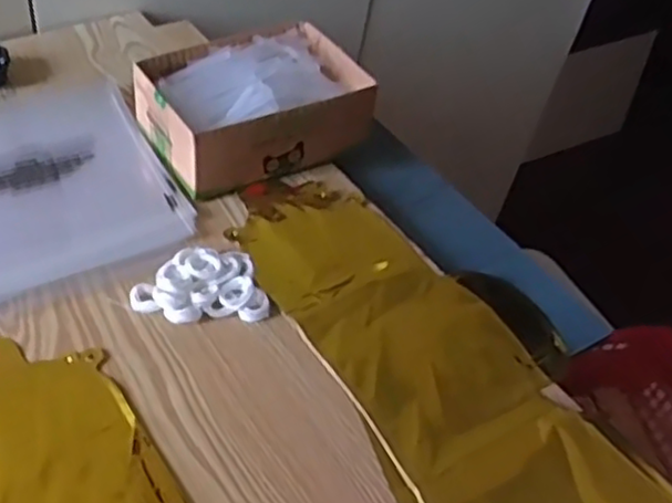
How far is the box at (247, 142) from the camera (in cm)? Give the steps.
Opposite edges: (149, 142), (370, 75)
Physical span ~ 20.7 cm
Span in the image = sqrt((370 - 149)**2 + (142 - 75)**2) = 231 px
Focal length ~ 740 px
Distance = focal length * physical span / span in the image = 740 * 20.7 / 231 = 66.3 cm
